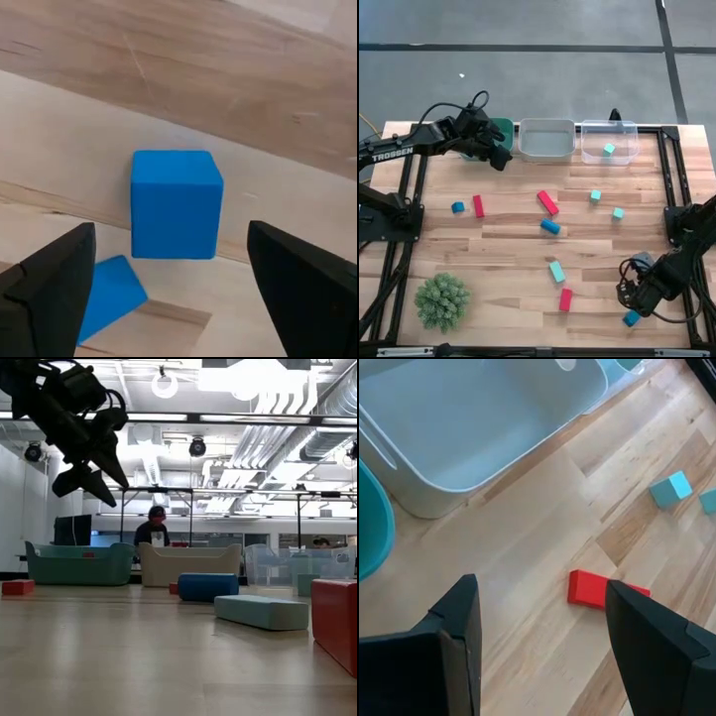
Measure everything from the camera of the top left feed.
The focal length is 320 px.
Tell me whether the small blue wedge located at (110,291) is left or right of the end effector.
left

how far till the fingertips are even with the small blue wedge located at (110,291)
1.1 in

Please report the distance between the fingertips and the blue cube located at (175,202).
0.5 in

